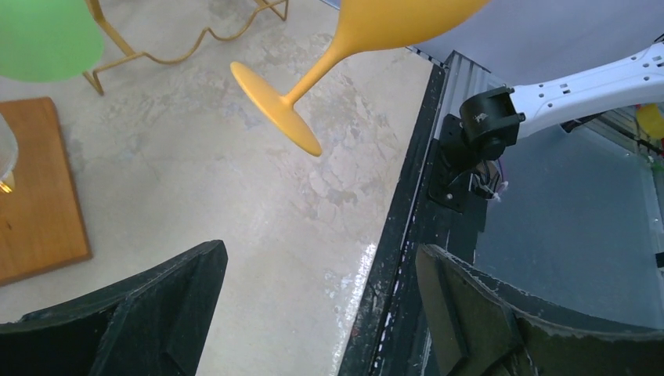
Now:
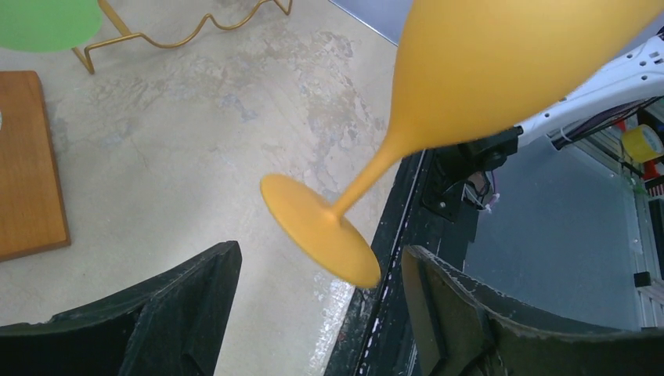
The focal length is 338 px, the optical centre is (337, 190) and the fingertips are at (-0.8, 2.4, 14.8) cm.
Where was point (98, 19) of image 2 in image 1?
[100, 44]
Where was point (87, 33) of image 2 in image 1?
[90, 59]
